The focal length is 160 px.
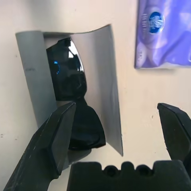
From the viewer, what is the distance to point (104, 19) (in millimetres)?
196

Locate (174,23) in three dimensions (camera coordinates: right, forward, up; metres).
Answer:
(0.100, 0.192, 0.091)

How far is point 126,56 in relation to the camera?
8.99 inches

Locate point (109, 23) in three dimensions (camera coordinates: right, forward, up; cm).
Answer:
(2.0, 20.2, 9.5)

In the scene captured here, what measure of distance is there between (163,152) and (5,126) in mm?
313

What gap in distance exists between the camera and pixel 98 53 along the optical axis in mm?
180

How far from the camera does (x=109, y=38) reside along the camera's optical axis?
159 mm

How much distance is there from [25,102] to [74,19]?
106mm

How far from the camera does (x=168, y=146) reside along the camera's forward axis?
0.099 metres

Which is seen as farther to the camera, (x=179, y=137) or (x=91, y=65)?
(x=91, y=65)

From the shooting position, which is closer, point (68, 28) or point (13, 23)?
point (13, 23)

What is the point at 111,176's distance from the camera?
0.058 meters

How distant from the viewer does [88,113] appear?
18.2 centimetres

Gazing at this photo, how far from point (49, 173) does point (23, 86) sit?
0.105 meters

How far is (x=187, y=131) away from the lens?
7.9 cm

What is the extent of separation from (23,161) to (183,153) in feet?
0.260

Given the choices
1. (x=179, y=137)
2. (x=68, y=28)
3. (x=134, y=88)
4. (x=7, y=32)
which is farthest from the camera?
(x=134, y=88)

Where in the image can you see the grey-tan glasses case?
[30, 75]
